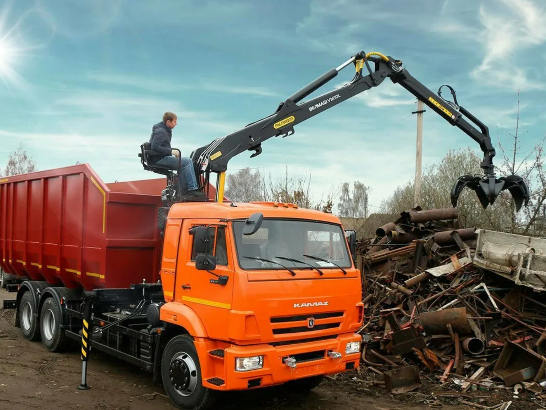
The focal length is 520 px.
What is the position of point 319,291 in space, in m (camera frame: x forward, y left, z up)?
(6.16, -0.54, -1.01)

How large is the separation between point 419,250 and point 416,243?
0.89 ft

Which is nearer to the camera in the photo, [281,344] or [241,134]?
[281,344]

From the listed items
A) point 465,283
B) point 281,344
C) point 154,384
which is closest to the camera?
point 281,344

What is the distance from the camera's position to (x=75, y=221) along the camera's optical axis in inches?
339

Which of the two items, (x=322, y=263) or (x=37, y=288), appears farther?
(x=37, y=288)

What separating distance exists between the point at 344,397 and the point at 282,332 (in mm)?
1924

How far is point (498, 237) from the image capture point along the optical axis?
10.9 meters

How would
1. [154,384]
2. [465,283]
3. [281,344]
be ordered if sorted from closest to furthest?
[281,344], [154,384], [465,283]

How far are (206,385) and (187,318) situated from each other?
2.60 feet

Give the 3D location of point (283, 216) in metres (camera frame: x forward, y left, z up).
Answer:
(6.36, -0.12, -0.14)

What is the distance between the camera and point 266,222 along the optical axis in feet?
20.5

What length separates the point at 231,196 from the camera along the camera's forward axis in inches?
1035

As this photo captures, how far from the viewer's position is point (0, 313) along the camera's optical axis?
42.7 ft

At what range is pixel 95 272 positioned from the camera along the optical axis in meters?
8.04

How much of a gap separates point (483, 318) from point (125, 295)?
19.0ft

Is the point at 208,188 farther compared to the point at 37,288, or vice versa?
the point at 37,288

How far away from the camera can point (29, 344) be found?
9811 millimetres

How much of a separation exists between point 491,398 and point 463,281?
281cm

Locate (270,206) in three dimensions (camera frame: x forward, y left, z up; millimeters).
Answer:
(6619, 36, -14)

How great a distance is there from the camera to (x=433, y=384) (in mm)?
7755

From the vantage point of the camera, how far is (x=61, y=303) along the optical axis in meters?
8.94

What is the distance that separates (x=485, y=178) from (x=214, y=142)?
4735mm
